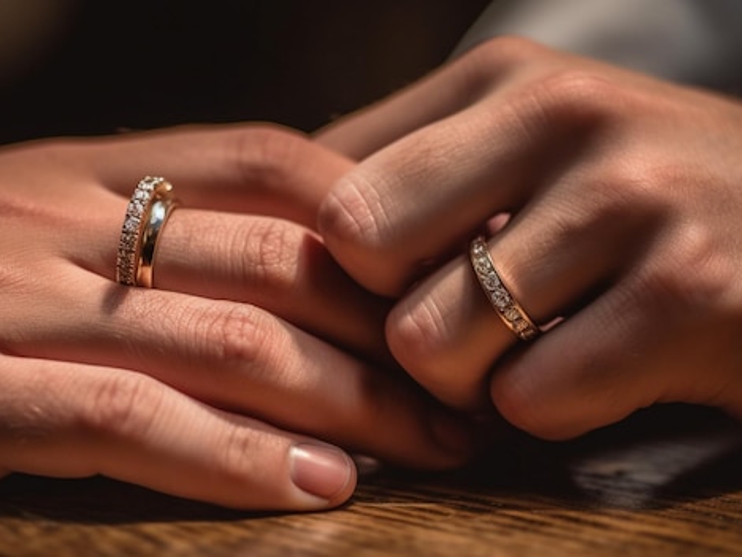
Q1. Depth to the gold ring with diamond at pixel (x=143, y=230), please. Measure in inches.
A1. 11.0

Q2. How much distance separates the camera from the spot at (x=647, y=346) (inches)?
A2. 10.3

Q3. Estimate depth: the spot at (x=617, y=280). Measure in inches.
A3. 10.5

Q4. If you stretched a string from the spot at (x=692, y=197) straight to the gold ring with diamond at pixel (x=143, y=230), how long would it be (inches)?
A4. 3.6

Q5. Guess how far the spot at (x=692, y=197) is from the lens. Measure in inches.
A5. 10.5

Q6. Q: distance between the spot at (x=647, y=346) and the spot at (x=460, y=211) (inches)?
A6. 1.5

